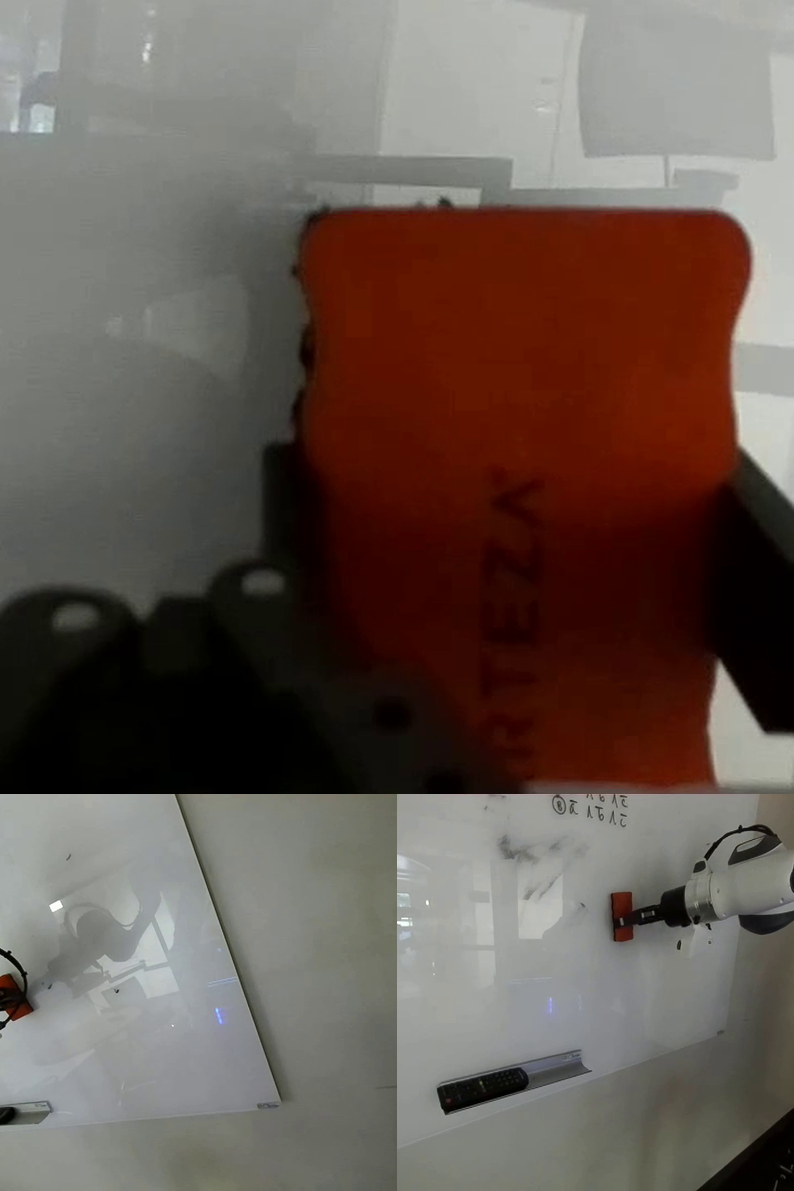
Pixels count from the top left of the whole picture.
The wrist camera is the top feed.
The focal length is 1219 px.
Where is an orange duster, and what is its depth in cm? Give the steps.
Position in the image: (525, 354)
Opposite edges: (315, 490), (714, 499)
Size in the image = √((714 − 315)² + (499 − 490)²) = 399 px
Physical size ≈ 4.9 cm
Depth = focal length × physical size ÷ size in the image = 1219 × 4.9 ÷ 399 = 15.0 cm
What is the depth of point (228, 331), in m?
0.173
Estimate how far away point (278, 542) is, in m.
0.137
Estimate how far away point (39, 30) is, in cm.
16.0
